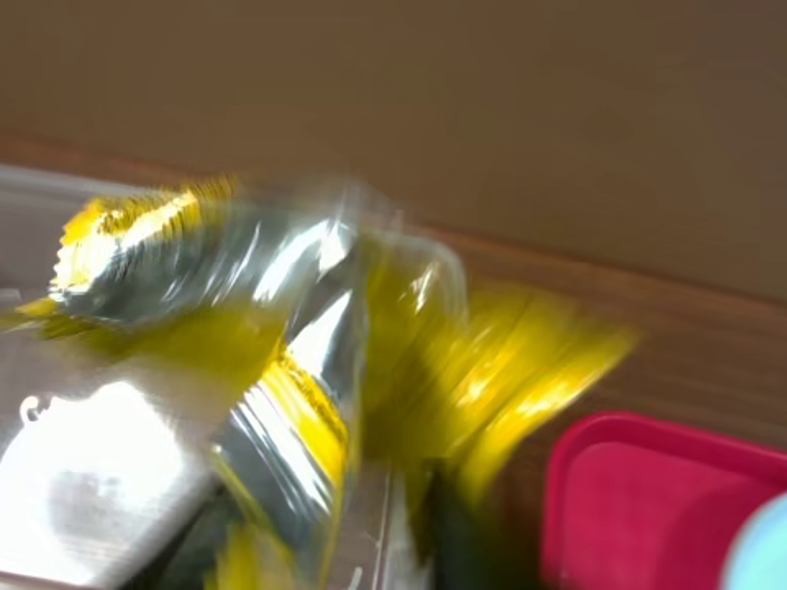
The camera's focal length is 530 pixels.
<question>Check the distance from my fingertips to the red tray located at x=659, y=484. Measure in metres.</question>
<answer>0.278 m.</answer>
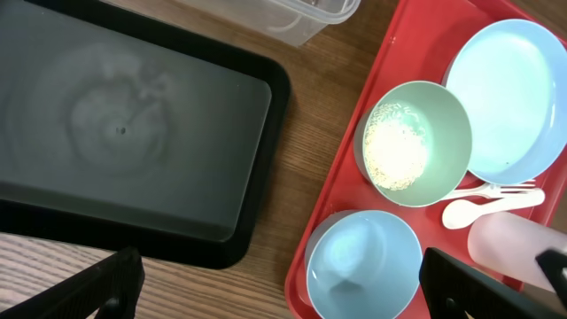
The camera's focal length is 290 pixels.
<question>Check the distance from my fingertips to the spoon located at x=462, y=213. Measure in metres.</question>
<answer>0.319 m.</answer>
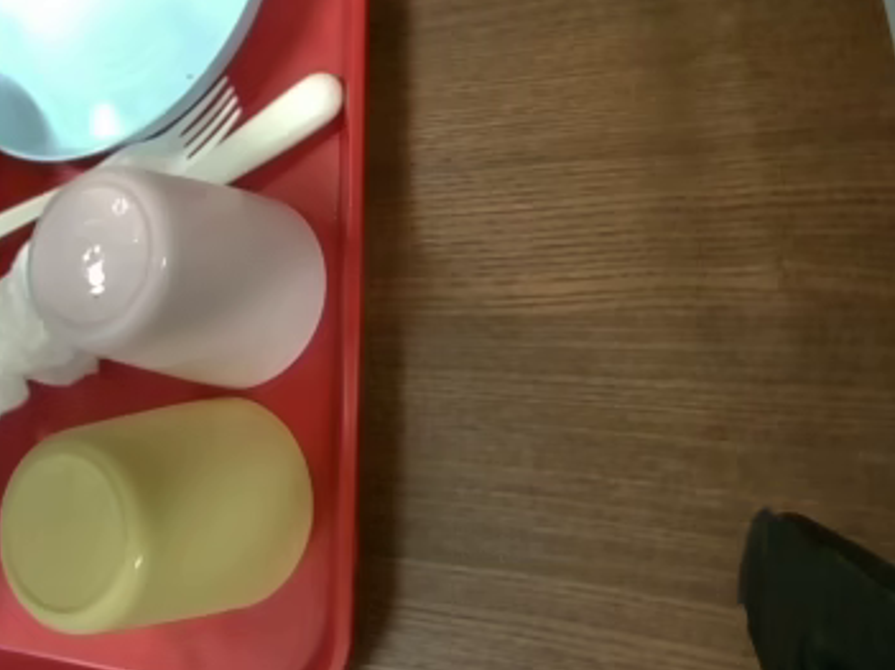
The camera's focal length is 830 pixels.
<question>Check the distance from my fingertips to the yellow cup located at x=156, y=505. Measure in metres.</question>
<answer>0.152 m.</answer>
